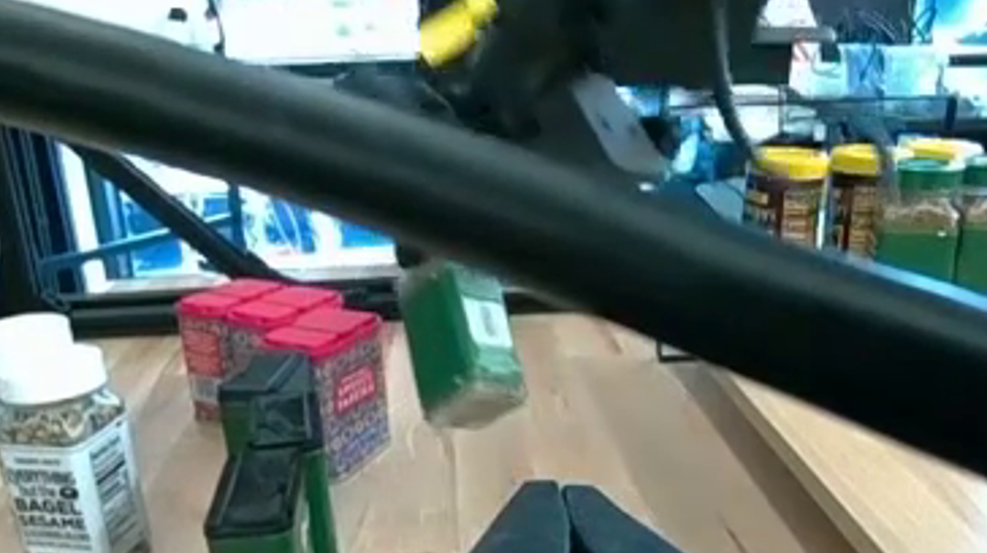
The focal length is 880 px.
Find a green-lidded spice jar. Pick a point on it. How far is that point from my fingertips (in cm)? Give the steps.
Where the fingertips would meet: at (555, 520), depth ≈ 10.9 cm
Green-lidded spice jar: at (917, 218), depth ≈ 50.9 cm
Forward = object depth - fingertip depth = 50.9 - 10.9 = 40.0 cm
Right of the fingertips ≈ 25.0 cm
Down from the fingertips ≈ -10.7 cm
Total distance = √(forward² + right² + down²) = √(40.0² + 25.0² + (-10.7)²) = 48.4 cm
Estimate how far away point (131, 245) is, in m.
0.809
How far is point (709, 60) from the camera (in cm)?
35.5
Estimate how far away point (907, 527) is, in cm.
37.0
